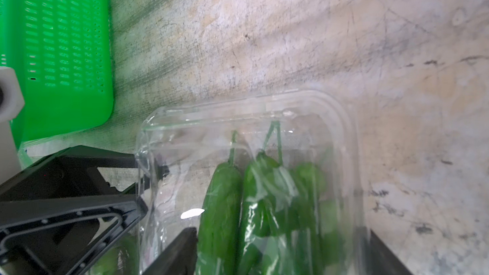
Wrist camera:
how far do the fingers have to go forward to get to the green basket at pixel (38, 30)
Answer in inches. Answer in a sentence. To be level with the green basket at pixel (38, 30), the gripper must still advance 6.9 in.
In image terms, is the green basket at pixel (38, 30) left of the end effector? yes
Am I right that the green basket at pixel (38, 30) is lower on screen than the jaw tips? No.
